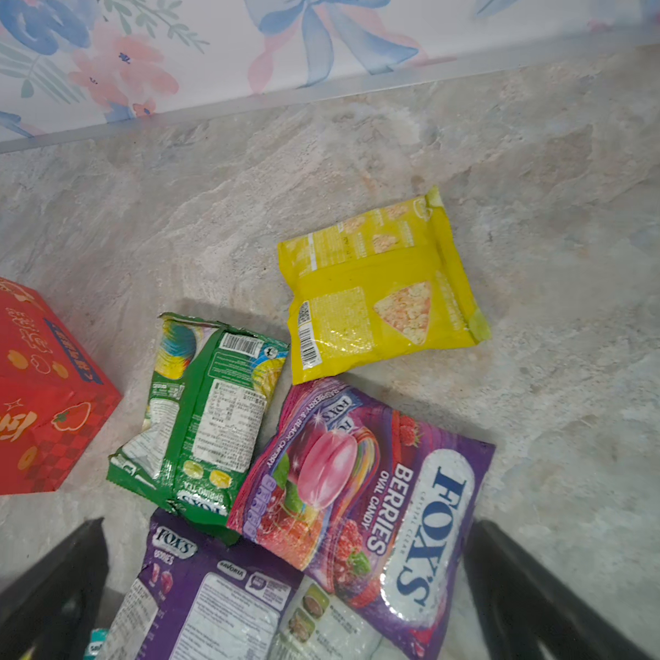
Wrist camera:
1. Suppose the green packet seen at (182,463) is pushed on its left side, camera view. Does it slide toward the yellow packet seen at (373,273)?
yes
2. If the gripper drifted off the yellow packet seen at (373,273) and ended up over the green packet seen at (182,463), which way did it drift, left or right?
left
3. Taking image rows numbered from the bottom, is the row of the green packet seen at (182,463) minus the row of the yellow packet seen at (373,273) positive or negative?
negative
